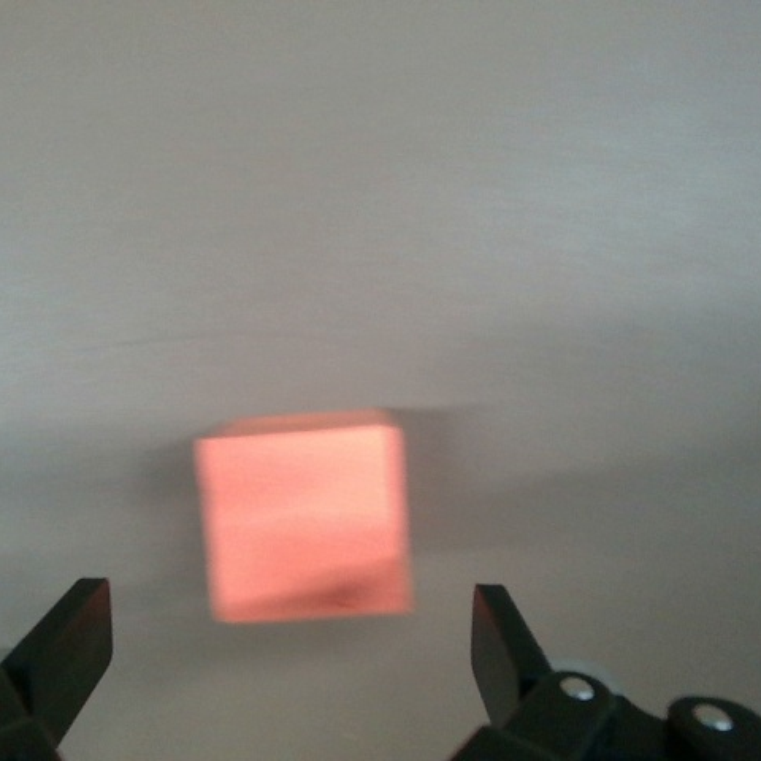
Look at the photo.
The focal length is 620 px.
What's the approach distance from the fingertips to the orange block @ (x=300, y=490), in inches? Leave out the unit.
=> 1.1
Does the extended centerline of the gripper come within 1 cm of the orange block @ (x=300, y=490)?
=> nope
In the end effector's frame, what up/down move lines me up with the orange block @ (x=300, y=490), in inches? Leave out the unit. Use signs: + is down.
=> -1.1
